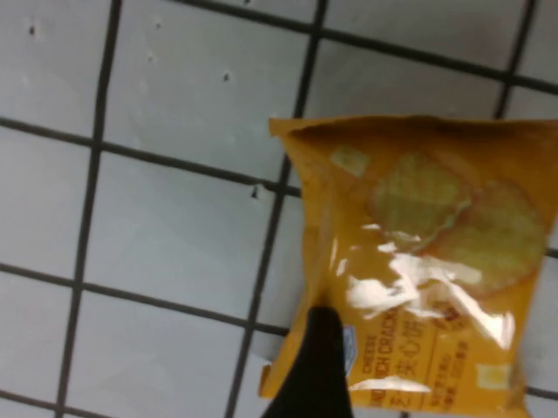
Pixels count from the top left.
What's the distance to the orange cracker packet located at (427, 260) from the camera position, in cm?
11.1cm

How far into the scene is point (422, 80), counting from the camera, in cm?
13.3cm

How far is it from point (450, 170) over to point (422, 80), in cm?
3.6cm

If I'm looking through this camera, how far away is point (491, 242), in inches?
4.3in

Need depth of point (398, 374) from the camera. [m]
0.122m

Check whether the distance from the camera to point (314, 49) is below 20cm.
yes

